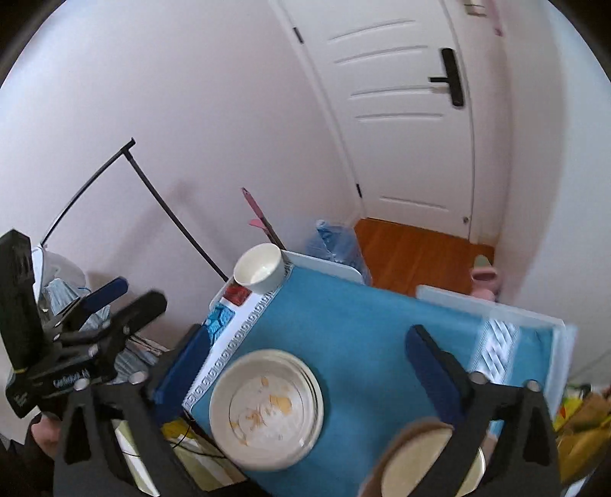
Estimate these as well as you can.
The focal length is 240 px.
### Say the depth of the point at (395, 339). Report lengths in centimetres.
33.5 centimeters

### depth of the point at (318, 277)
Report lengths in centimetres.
47.7 centimeters

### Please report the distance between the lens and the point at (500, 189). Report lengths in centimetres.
81.8 centimeters

